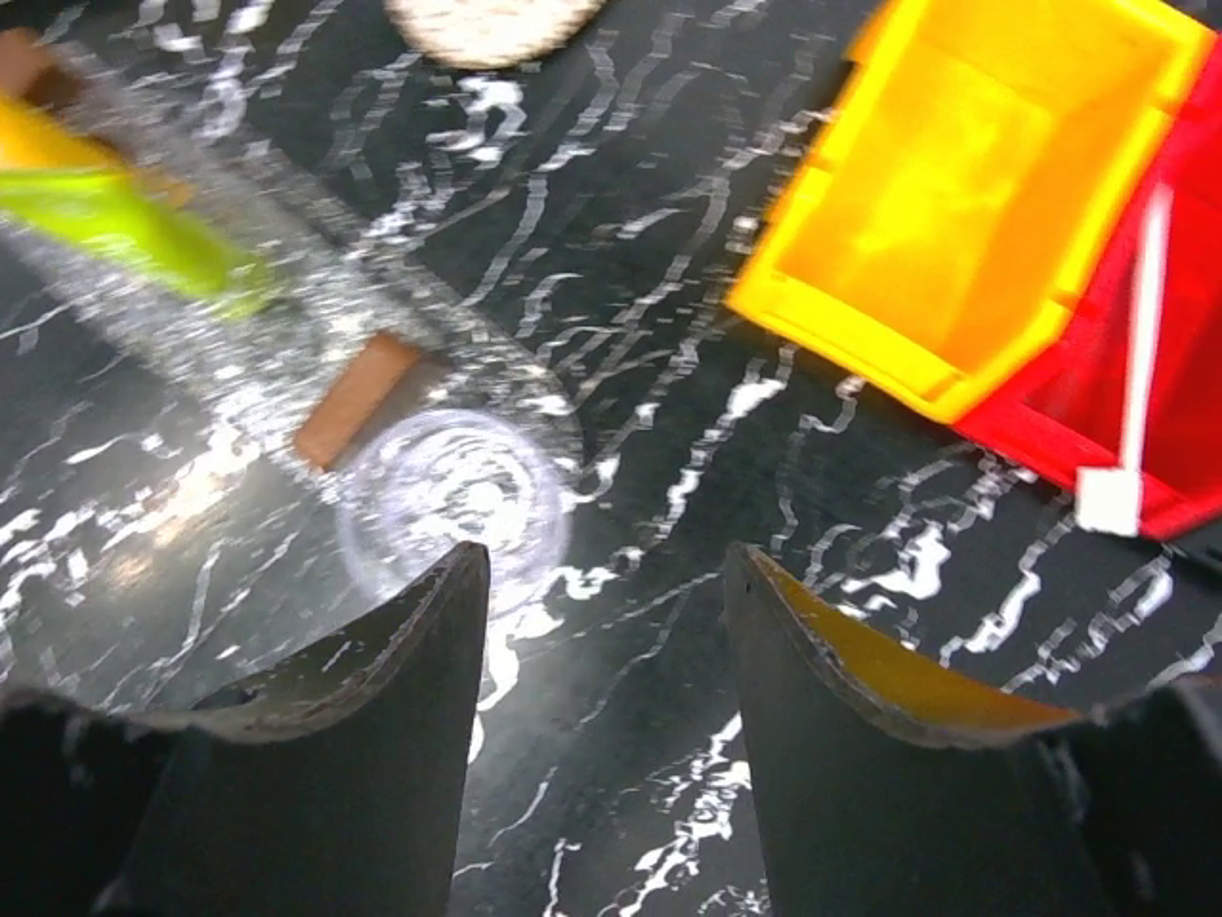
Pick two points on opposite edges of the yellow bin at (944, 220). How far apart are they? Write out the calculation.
Real span ≈ 12.2 cm
Edge pixels: (841, 101), (1105, 240)
Span in pixels = √((1105 - 841)² + (240 - 101)²) = 298 px
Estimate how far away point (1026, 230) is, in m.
0.347
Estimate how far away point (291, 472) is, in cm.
36.5
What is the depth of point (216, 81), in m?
0.353
